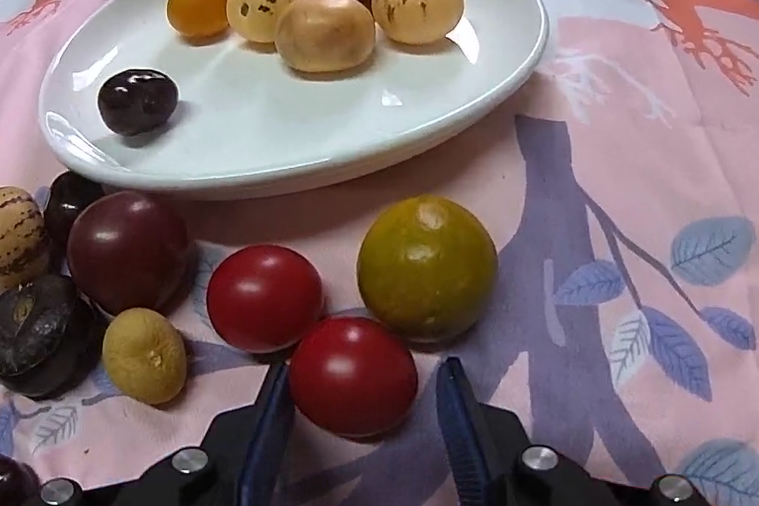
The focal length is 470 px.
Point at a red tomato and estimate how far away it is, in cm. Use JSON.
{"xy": [354, 380], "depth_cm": 10.6}
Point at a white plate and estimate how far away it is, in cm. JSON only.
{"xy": [252, 130], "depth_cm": 18.5}
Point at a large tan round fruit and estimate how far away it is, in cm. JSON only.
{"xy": [4, 226], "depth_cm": 12.9}
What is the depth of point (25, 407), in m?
0.12
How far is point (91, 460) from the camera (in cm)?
11.4
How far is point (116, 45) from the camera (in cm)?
22.9
